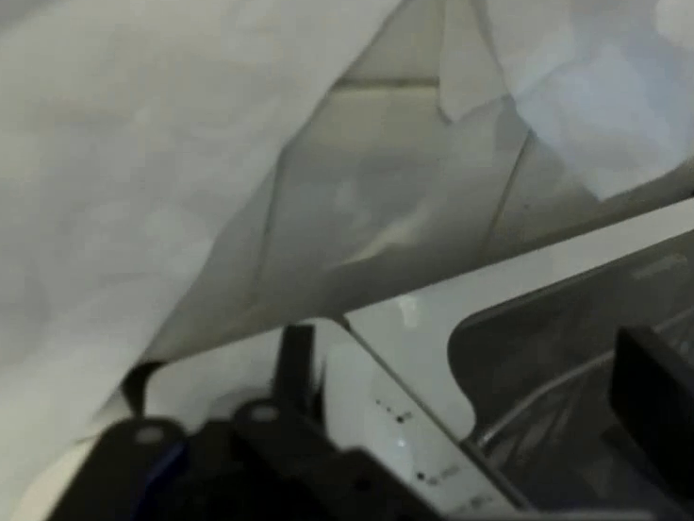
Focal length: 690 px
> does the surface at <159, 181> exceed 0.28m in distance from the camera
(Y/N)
N
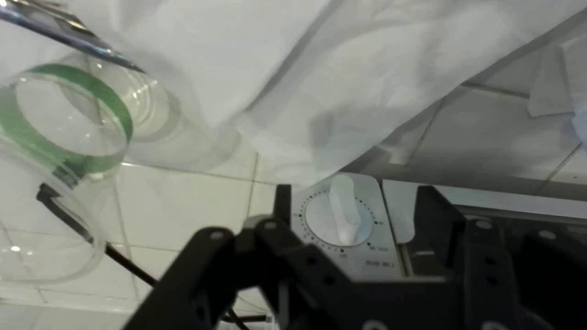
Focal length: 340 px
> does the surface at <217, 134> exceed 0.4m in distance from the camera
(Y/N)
N
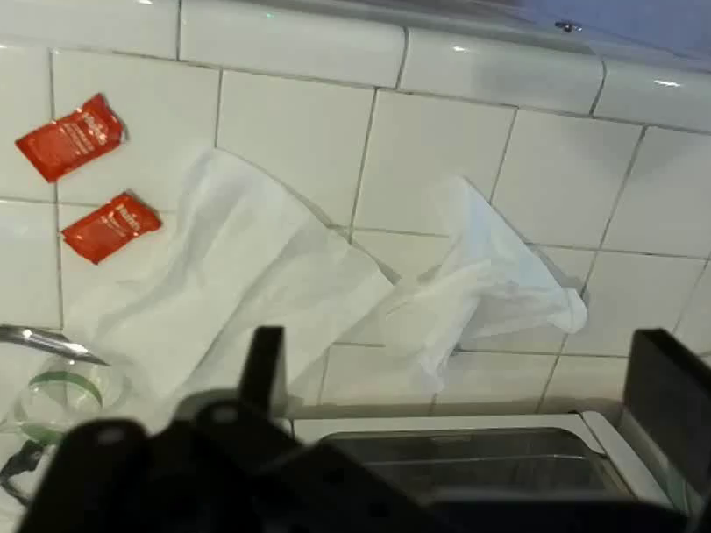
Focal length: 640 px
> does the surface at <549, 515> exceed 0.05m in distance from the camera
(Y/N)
Y
